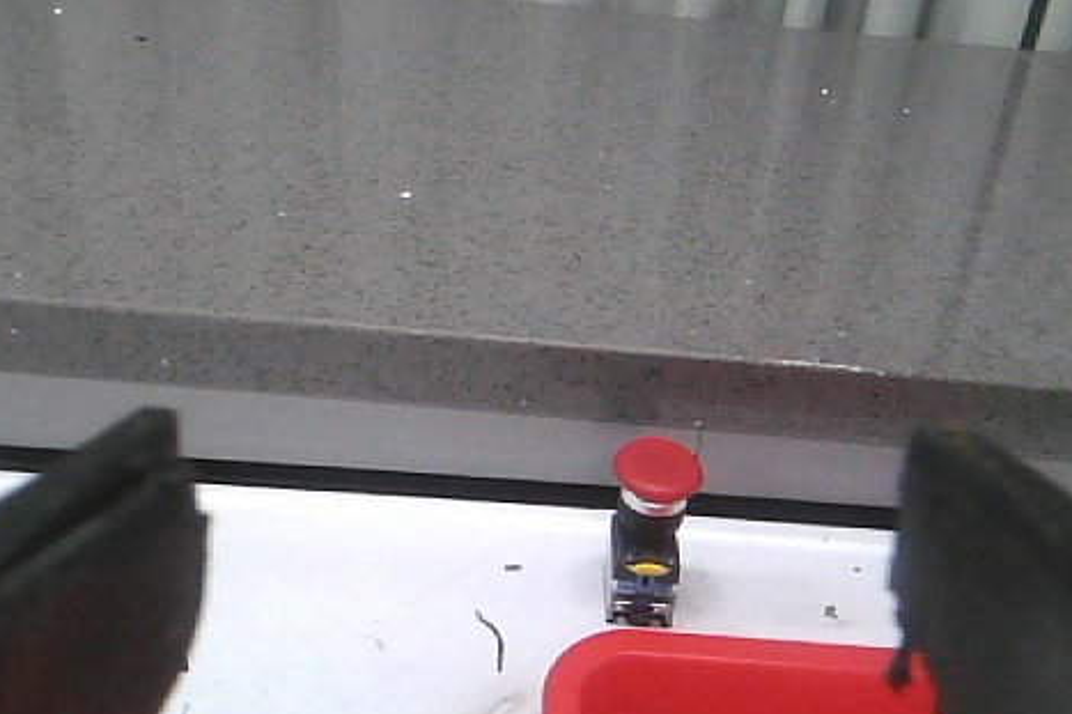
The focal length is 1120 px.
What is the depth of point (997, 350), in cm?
56.1
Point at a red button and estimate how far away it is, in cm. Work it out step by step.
Pixel: (657, 471)
Opposite edges: (616, 470), (701, 470)
Apparent span = 701 - 616 = 85 px
Actual span: about 3.6 cm
Depth = focal length * actual span / apparent span = 1120 * 3.6 / 85 = 47.4 cm
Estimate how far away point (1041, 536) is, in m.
0.086
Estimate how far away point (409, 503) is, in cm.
55.9
